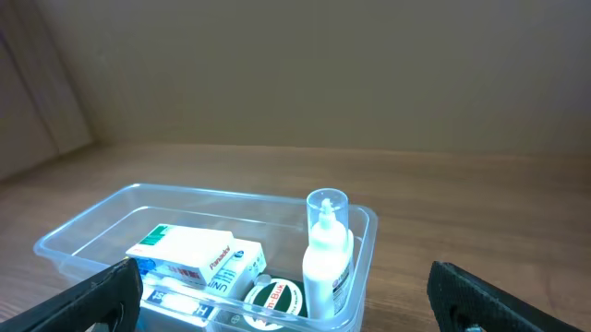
Q1. Is the gripper going to be short of the box at x=186, y=253 even after moving 400 mm in the direction it points? Write 1 for yes and 0 for no.
A1. 0

Q2. how far is the container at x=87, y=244 in front of gripper along the direction its pointing
Use millimeters.
A2. 193

